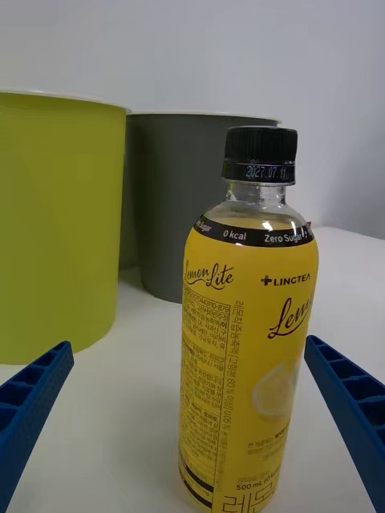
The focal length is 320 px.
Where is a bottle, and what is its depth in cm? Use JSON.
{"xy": [245, 337], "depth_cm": 13.2}
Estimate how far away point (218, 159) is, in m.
0.34
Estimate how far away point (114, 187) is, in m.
0.30
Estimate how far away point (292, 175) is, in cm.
13.0
